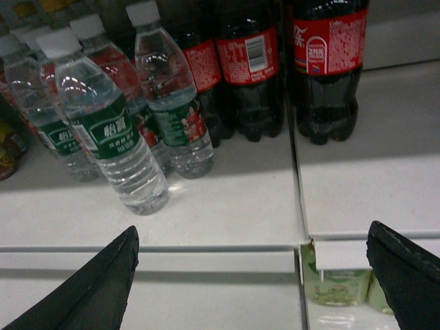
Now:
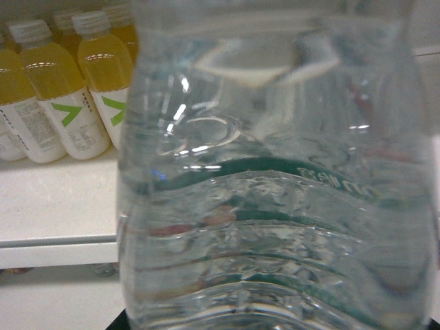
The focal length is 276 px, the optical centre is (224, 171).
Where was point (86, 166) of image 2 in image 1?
out of view
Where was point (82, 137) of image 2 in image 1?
out of view
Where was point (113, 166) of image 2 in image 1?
out of view
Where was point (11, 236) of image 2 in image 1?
out of view
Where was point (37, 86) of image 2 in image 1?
out of view
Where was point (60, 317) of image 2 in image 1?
[23, 223]
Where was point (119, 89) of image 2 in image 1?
out of view
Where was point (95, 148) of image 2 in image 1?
out of view
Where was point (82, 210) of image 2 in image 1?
out of view
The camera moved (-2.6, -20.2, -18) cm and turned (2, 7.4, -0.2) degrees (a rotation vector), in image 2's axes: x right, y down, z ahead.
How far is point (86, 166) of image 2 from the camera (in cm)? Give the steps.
Same point in image 1: out of view, so can't triangulate
Depth ≈ 40.2 cm
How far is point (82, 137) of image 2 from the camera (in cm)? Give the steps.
Same point in image 1: out of view, so can't triangulate
Depth ≈ 38.3 cm
